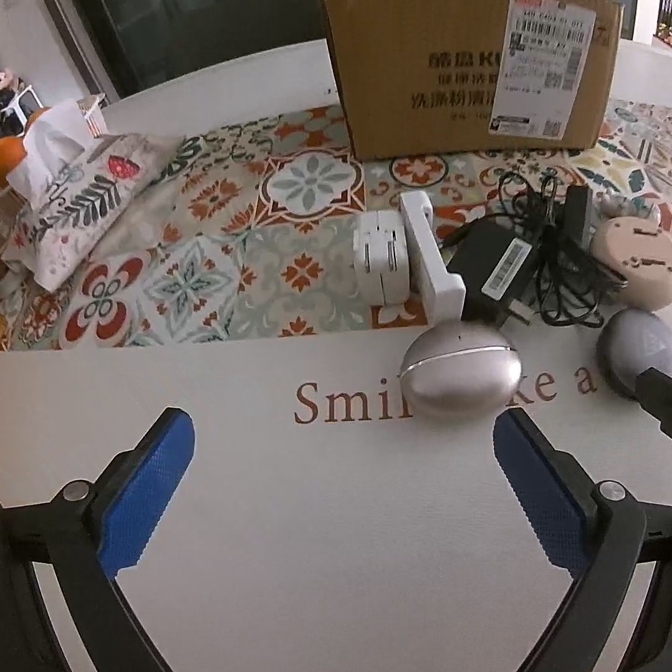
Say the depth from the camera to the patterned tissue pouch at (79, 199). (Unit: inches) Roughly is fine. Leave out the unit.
12

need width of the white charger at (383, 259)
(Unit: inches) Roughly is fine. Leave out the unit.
1

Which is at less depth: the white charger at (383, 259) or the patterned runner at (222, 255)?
white charger

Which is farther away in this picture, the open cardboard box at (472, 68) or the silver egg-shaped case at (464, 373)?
open cardboard box

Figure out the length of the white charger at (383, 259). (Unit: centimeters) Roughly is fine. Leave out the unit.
6

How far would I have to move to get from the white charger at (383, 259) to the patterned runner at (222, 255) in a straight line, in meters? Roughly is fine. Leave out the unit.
0.14

